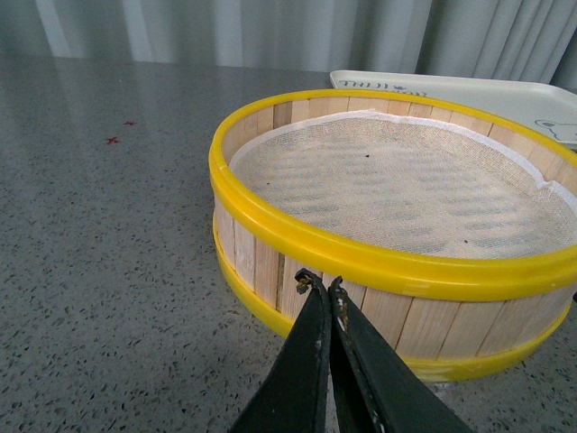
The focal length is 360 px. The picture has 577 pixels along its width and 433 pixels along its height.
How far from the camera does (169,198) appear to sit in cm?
27.1

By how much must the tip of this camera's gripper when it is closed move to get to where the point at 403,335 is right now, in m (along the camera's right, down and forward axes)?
(0.037, 0.024, 0.042)

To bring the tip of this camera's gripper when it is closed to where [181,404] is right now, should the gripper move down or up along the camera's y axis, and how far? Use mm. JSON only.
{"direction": "down", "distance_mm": 52}

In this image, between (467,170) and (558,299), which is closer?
(558,299)

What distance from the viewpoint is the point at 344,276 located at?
0.440 ft

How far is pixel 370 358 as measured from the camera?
7.1 cm

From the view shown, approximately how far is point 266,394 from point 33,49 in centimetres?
80.7

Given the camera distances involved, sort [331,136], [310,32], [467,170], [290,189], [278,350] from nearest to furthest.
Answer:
[278,350] → [290,189] → [467,170] → [331,136] → [310,32]

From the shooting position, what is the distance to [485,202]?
0.235 metres

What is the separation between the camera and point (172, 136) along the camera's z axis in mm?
369

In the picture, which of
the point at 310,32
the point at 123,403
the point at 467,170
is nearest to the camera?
the point at 123,403

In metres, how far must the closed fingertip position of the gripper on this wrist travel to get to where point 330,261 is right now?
0.033

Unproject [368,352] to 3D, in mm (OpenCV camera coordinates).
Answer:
(16, 26, 72)

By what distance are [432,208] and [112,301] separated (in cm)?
19.2

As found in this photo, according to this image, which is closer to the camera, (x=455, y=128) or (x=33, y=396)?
(x=33, y=396)

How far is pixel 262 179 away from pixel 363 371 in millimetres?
183

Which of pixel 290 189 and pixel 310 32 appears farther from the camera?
pixel 310 32

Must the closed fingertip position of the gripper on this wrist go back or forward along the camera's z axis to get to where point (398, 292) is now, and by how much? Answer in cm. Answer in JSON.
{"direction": "forward", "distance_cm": 2.8}

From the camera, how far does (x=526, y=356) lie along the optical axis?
0.557ft

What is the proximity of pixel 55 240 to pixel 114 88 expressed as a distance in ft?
1.182

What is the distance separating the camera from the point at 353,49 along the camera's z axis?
64.1 cm

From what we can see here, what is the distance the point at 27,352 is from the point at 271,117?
0.205 meters

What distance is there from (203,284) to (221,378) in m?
0.059

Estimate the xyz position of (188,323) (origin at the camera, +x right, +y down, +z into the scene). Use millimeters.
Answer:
(-49, 50, 177)

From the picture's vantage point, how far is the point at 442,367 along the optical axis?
0.150m

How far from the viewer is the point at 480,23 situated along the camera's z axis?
59.0 cm

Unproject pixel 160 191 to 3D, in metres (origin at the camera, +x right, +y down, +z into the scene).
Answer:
(-0.100, -0.023, 0.279)
